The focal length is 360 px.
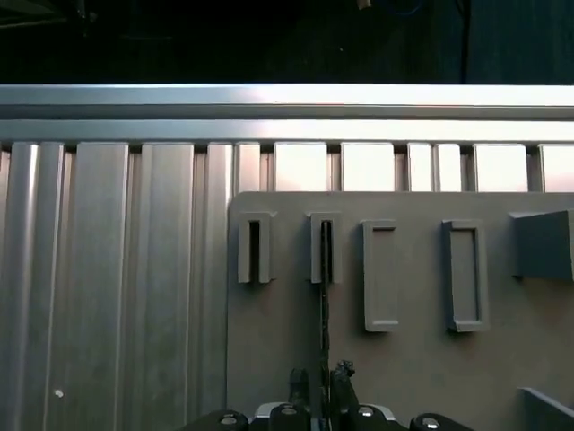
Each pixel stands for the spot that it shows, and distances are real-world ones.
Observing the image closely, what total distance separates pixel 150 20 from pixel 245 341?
111.4 centimetres

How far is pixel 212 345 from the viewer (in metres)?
0.199

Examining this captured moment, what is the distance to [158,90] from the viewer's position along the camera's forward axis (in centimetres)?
20.8

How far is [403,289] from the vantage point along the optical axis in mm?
197

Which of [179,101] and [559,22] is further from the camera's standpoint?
[559,22]

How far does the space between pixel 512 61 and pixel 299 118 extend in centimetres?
115.3

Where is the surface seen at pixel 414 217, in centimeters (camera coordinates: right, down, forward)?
(7.2, -0.1, 19.9)

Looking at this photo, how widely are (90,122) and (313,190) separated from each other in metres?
0.137

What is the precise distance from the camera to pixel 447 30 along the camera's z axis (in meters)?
1.037

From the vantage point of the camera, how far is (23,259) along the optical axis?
202 millimetres

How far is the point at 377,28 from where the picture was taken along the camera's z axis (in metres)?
1.032

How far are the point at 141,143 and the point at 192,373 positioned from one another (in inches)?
5.31

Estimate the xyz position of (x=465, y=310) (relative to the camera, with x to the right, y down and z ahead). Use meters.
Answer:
(0.095, 0.048, 0.187)

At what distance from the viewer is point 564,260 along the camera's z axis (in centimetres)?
16.4

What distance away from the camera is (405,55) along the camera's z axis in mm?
1027

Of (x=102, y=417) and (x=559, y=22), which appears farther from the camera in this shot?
(x=559, y=22)

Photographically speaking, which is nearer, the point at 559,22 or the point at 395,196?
the point at 395,196

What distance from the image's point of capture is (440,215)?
19.9 centimetres

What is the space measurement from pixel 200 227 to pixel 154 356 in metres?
0.077

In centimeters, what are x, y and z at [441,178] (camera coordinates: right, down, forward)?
(9.1, -2.5, 20.7)

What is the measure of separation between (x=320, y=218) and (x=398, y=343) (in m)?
0.084
